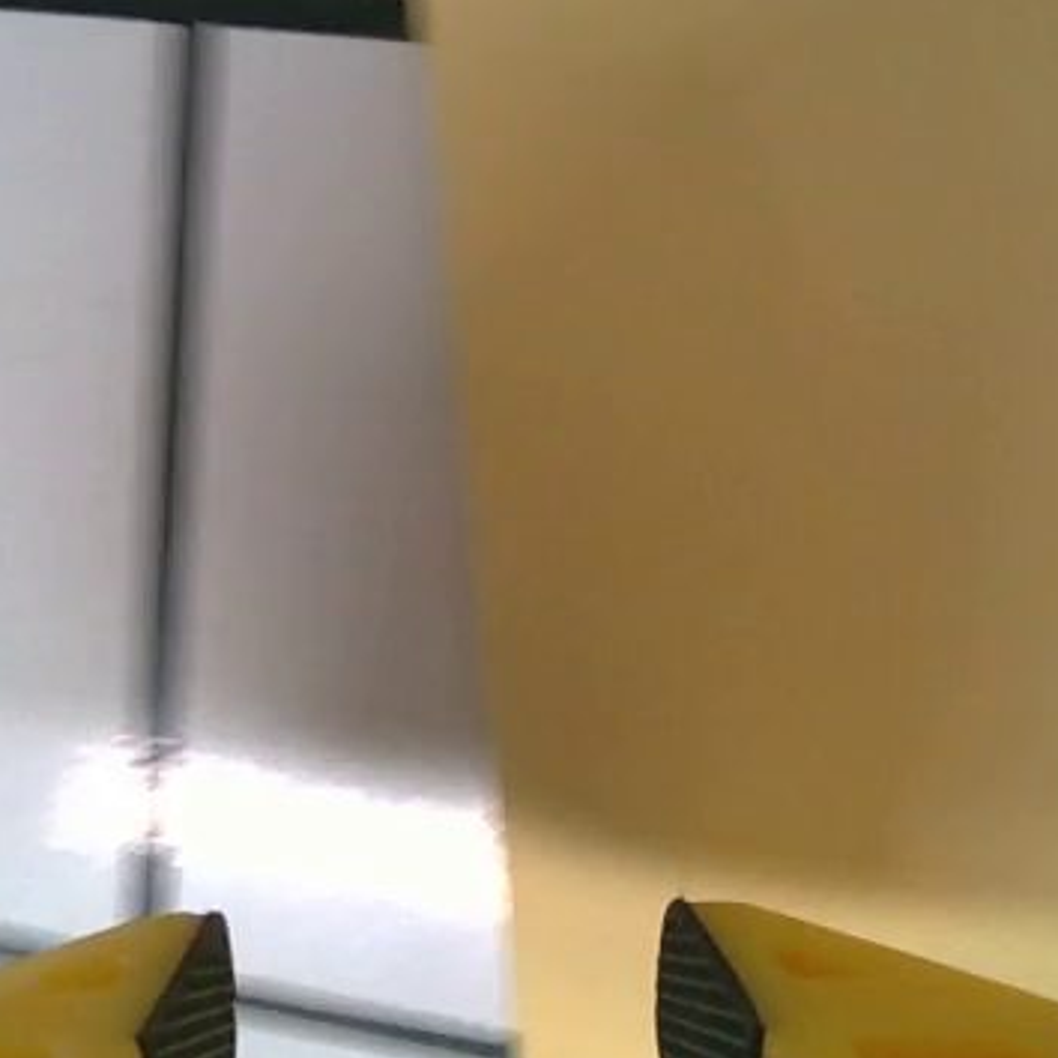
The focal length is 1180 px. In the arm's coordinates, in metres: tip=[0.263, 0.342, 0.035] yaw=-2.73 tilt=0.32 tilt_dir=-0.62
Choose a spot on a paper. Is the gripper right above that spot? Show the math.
Paper: pixel (901, 401)
Spot straight below the gripper: (487, 823)
Gap right in the picture: about 0.037 m
Gap up in the picture: about 0.042 m
Picture right, in the arm's axes = (cos(yaw), sin(yaw)) = (cos(-2.73), sin(-2.73)) = (-0.916, -0.400)
Picture up, in the arm's axes = (-sin(yaw), cos(yaw)) = (0.400, -0.916)
Move = gap right * picture right + gap up * picture up = 0.037 * (-0.916, -0.400) + 0.042 * (0.400, -0.916) = (-0.017, -0.053) m
New position = tip + move = (0.263, 0.342) + (-0.017, -0.053) = (0.246, 0.289) m
Distance to move = sqrt((-0.017)^2 + (-0.053)^2) = 0.056 m
Lined up (within 0.02 m)? 0.056 >= 0.02, so no
